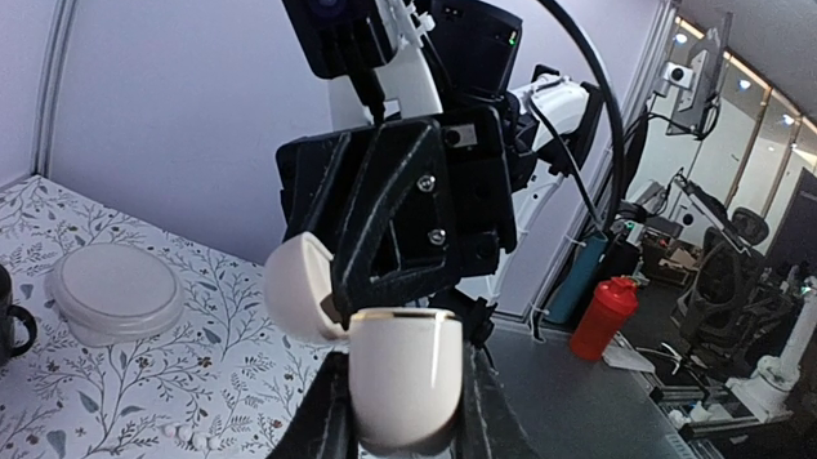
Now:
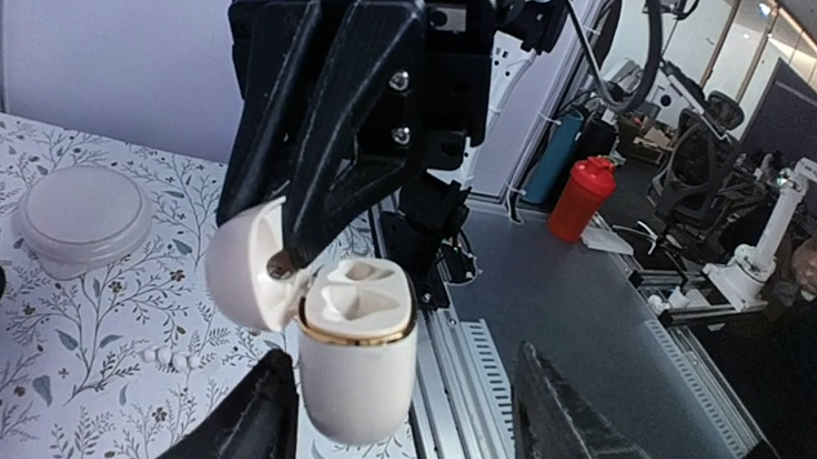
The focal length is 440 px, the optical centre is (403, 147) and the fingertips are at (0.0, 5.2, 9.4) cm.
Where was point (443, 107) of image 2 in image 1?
[472, 214]
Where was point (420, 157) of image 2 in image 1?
[458, 261]
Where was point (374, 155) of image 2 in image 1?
[414, 258]
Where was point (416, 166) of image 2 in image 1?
[455, 270]
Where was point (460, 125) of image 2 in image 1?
[490, 227]
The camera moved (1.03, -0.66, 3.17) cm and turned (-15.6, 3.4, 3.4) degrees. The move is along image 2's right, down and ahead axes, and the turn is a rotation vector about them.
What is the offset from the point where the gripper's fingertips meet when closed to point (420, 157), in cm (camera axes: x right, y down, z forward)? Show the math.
Match in image 1: (458, 261)
Lens distortion: too large to triangulate
Depth ≈ 16.3 cm
Right of the camera = (x - centre x) * depth / focal length = (420 - 403) * 16.3 / 440 = 0.6 cm
Down from the camera = (y - centre y) * depth / focal length = (157 - 147) * 16.3 / 440 = 0.4 cm
Offset = (right, down, depth) - fingertips = (0.6, 0.4, 16.3) - (0.0, 5.2, 9.4) = (0.6, -4.8, 6.9) cm
If I closed now, would that point be between the fingertips? no
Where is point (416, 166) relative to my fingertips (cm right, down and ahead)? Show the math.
Match in image 1: (455, 270)
Lens distortion: too large to triangulate
Depth ≈ 16.2 cm
Right of the camera = (x - centre x) * depth / focal length = (416 - 403) * 16.2 / 440 = 0.5 cm
Down from the camera = (y - centre y) * depth / focal length = (166 - 147) * 16.2 / 440 = 0.7 cm
Offset = (right, down, depth) - fingertips = (0.5, 0.7, 16.2) - (0.0, 5.2, 9.4) = (0.5, -4.5, 6.8) cm
If I closed now, would that point be between the fingertips? no
